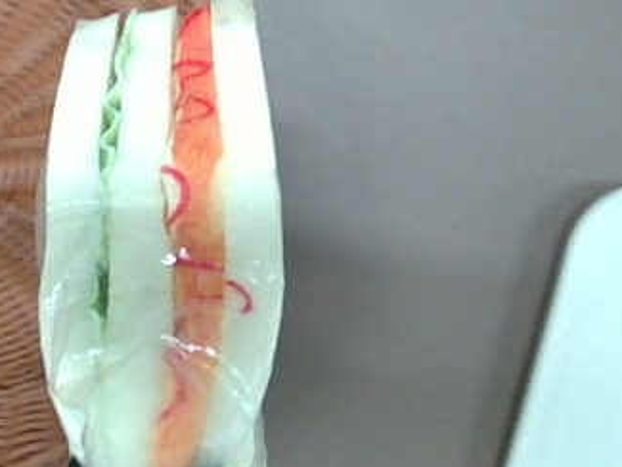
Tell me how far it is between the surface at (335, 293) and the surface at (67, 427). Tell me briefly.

approx 0.234m

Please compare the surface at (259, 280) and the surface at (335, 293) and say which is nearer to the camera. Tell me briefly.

The surface at (259, 280), it seems.

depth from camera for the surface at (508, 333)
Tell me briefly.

About 0.369m.

